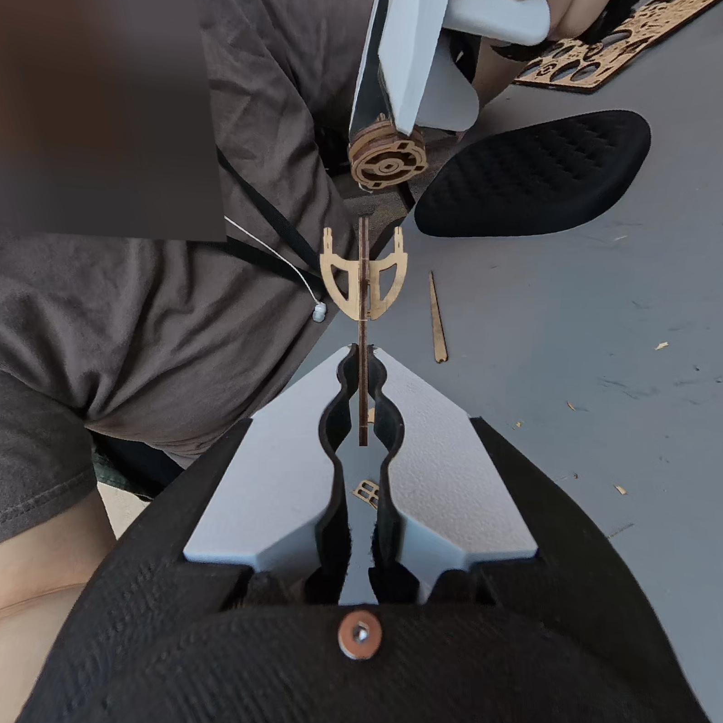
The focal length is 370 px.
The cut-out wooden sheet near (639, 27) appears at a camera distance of 37.0 cm.
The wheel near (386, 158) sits 13.8 cm from the camera.
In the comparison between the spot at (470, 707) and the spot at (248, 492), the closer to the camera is the spot at (470, 707).
